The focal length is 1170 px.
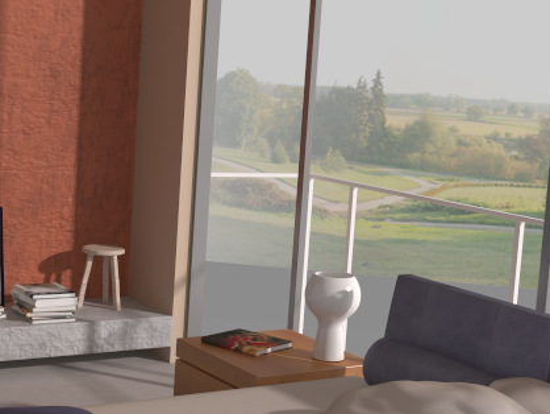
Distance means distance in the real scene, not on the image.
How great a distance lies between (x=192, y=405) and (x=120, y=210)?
321cm

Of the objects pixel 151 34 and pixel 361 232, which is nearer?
pixel 151 34

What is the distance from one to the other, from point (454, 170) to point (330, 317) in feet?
62.0

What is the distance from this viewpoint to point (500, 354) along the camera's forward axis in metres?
3.92

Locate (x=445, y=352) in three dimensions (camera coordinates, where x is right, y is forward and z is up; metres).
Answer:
(0.61, 4.13, -0.52)

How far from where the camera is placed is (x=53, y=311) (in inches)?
246

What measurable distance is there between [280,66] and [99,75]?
54.7 ft

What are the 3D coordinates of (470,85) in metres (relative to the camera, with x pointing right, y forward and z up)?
(3.86, 22.90, 2.40)

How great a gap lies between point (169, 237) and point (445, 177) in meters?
17.0

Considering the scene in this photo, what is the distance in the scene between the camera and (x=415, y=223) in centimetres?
2333

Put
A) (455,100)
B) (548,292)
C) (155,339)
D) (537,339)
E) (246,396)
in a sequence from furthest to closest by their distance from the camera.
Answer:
(455,100)
(155,339)
(548,292)
(246,396)
(537,339)

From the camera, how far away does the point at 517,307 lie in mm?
3908

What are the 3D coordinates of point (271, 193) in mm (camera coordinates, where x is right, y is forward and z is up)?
(-61, 23607, 278)

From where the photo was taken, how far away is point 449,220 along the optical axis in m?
23.3

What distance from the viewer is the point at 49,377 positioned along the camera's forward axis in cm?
619

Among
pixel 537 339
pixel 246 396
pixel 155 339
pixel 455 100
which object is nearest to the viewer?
pixel 537 339

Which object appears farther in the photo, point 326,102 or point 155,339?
point 326,102

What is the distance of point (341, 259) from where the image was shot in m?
23.6

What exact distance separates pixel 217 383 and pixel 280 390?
491 mm

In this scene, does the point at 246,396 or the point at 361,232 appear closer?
the point at 246,396

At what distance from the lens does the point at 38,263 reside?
6.75m

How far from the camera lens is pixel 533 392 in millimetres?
3501

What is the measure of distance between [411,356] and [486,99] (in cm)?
1940
